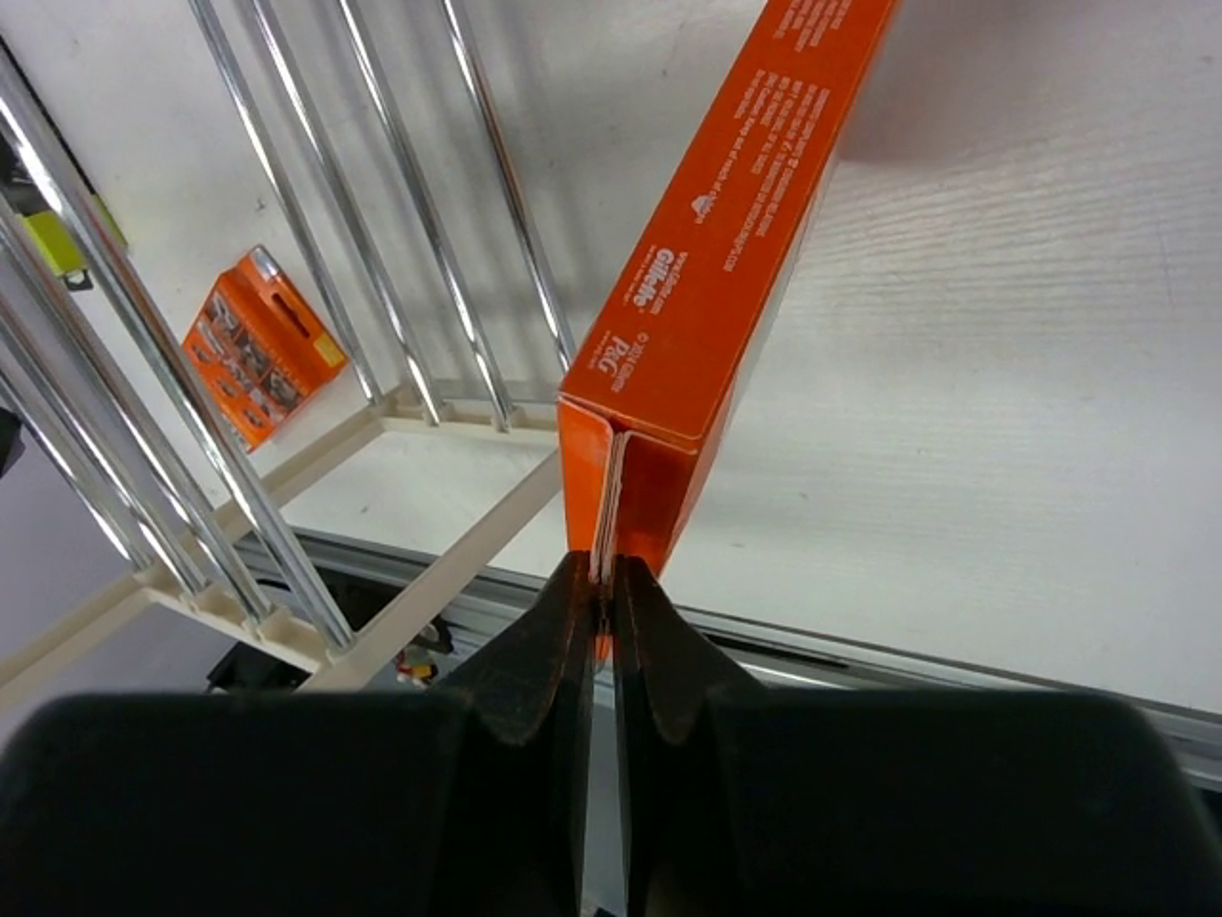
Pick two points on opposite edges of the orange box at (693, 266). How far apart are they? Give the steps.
Real size ≈ 2.4 cm
Endpoints: (639, 244), (775, 300)
Size in the image = sqrt((775 - 639)^2 + (300 - 244)^2) = 147 px
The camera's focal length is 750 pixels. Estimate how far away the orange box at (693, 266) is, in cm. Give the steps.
Depth = focal length * real size / size in the image = 750 * 2.4 / 147 = 12.2 cm
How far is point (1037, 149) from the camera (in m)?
0.230
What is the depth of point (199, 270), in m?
0.561
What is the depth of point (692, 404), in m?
0.111
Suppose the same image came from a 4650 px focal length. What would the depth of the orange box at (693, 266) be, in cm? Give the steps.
Depth = focal length * real size / size in the image = 4650 * 2.4 / 147 = 75.9 cm
